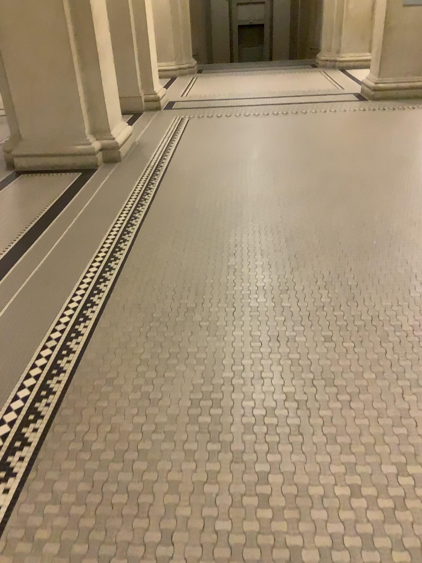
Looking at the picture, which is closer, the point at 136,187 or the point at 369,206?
the point at 369,206

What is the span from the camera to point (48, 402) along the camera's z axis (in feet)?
5.94

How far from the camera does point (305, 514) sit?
4.46 feet

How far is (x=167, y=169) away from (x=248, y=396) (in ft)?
9.89

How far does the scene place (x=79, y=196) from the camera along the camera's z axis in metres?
3.89

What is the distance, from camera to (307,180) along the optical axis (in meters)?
3.93

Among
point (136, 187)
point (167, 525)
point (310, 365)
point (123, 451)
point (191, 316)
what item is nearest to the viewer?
point (167, 525)

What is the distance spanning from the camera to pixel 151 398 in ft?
5.90

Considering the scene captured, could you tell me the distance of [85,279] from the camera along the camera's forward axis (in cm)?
263

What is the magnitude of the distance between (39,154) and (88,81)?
0.84 meters

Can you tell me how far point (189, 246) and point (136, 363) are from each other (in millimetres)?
1118

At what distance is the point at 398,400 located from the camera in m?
1.73

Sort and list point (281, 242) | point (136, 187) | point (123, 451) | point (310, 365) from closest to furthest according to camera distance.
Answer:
point (123, 451)
point (310, 365)
point (281, 242)
point (136, 187)

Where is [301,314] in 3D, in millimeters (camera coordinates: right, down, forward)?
(437, 188, 2244)

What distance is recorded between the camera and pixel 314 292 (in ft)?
7.91

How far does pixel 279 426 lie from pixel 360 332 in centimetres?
69

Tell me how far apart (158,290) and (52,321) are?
0.55 m

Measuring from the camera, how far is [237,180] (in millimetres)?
4012

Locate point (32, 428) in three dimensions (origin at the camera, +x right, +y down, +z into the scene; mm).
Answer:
(-643, 557, 1696)

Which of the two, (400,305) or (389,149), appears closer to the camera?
(400,305)

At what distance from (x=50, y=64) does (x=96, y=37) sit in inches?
19.4

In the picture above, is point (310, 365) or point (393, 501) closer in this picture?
point (393, 501)

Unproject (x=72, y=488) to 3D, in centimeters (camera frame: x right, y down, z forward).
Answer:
(-43, 67, 147)
